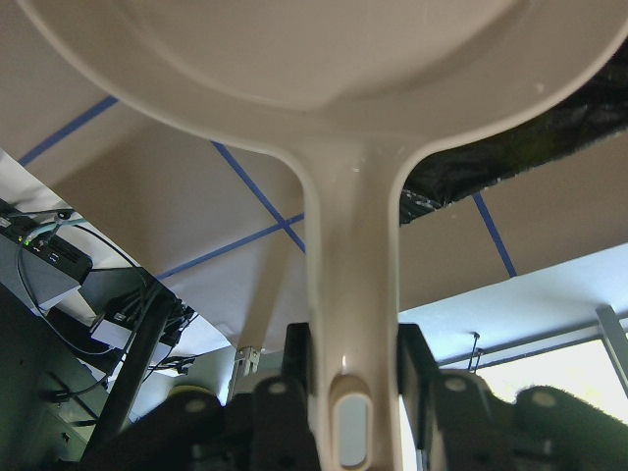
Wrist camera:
### Depth to the surface at (586, 122), please. In m, please. No need to be exact. Format: JSON
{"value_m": 0.36}

### The surface at (349, 307) from the surface at (424, 438), distance (m)? No need to be exact. Format: JSON
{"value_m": 0.04}

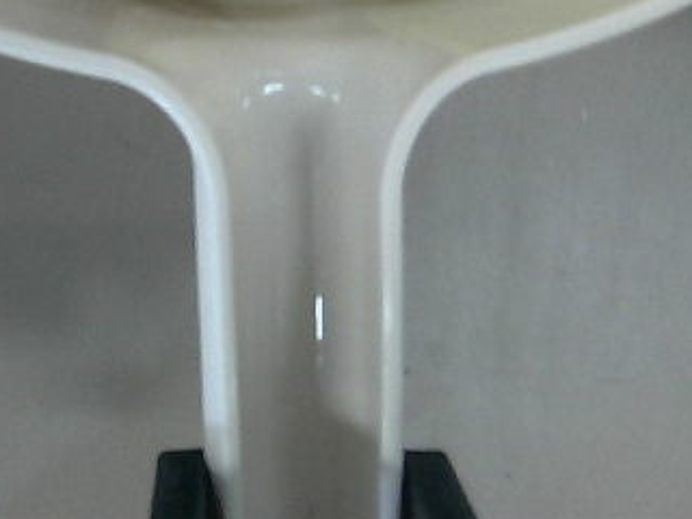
### Depth to the surface at (1, 191), please. In m, please. No need to be exact. Format: JSON
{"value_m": 0.32}

### The surface at (208, 243) from the surface at (55, 243), distance (m)? No need to be exact. Format: JSON
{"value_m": 0.20}

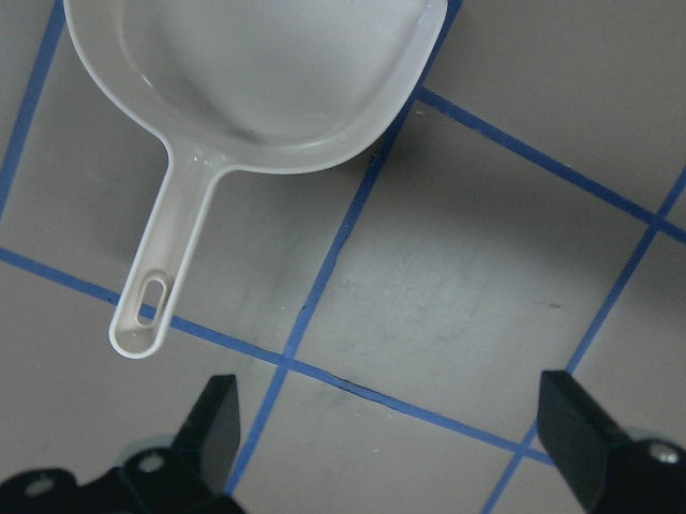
### Depth to the surface at (217, 228), please. In m, please. No need to be exact. Format: JSON
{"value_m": 0.38}

### The surface at (53, 123) from the surface at (277, 446), distance (m)? No need to be exact. Format: JSON
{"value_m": 0.31}

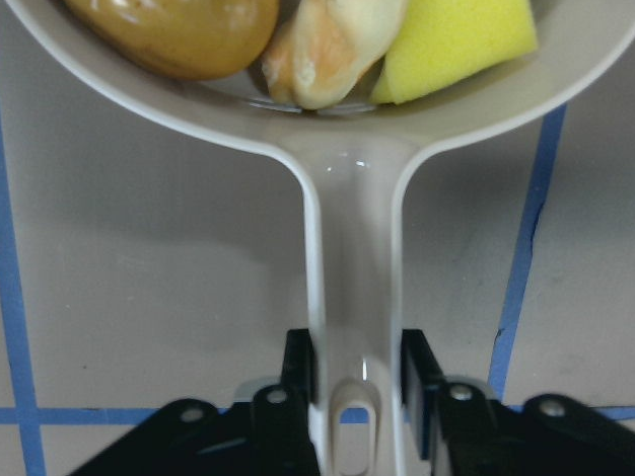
### Depth to the surface at (239, 117), please. In m, please. No need to be exact. Format: JSON
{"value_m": 0.17}

### The surface at (232, 171) from the surface at (40, 341), distance (m)? No need to be exact. Format: JSON
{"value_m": 0.12}

